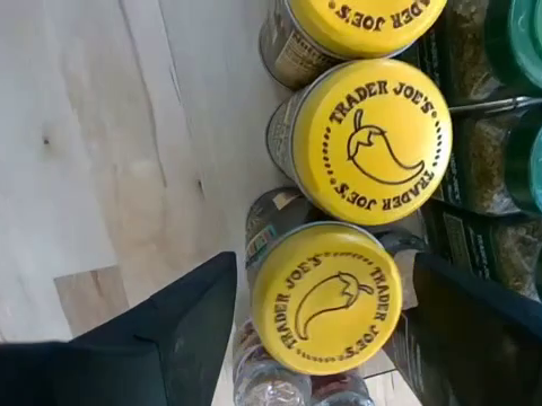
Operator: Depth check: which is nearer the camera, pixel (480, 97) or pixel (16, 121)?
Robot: Pixel (480, 97)
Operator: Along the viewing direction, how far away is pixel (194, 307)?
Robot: About 7.3 centimeters
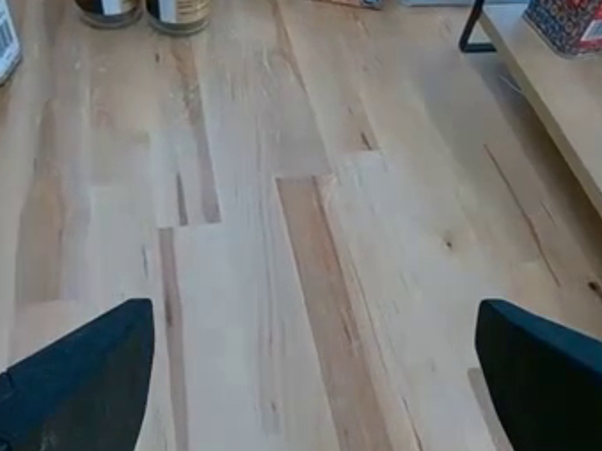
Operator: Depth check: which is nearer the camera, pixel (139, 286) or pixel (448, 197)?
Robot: Pixel (139, 286)
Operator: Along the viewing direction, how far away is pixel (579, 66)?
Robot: About 47.4 centimeters
